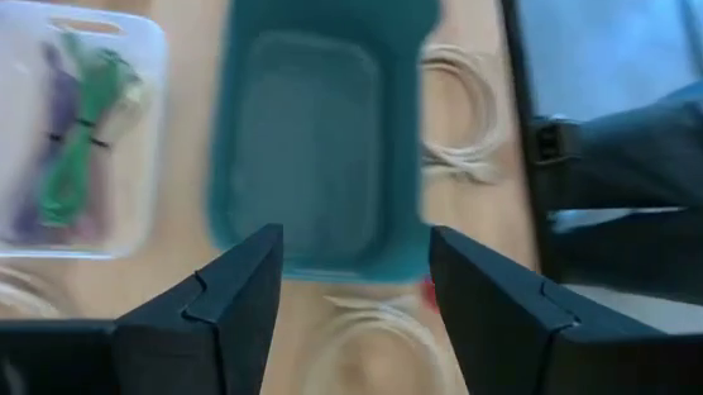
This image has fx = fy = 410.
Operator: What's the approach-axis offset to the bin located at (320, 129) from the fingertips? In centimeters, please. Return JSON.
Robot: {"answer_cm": 32.1}
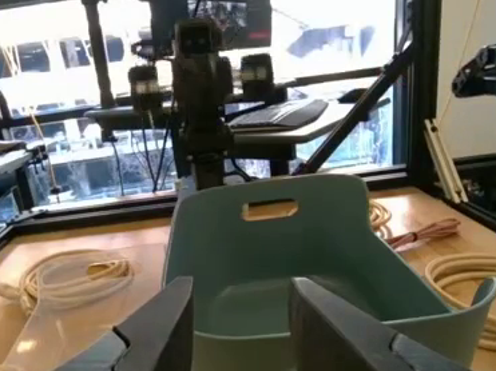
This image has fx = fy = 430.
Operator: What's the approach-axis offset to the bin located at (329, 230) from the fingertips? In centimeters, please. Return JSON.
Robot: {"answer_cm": 31.2}
